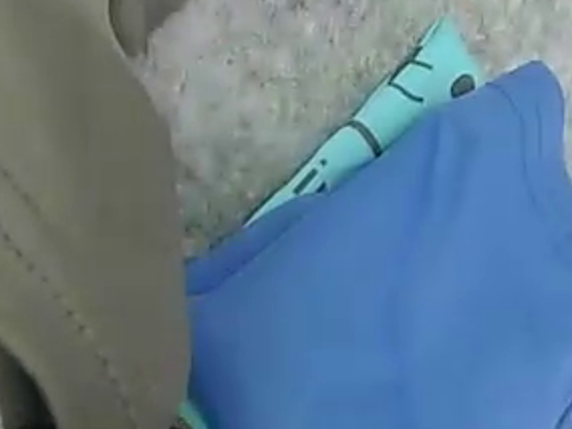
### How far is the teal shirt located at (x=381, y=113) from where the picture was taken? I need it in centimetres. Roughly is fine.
~33 cm.

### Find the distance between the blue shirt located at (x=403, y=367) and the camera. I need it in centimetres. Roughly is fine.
~30 cm.

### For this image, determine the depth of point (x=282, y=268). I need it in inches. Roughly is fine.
~11 in.

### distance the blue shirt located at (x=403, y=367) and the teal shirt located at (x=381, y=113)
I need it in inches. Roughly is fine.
~4 in.

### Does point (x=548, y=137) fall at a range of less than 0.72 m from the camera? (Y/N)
Y.

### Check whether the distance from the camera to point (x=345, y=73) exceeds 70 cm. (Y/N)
N.

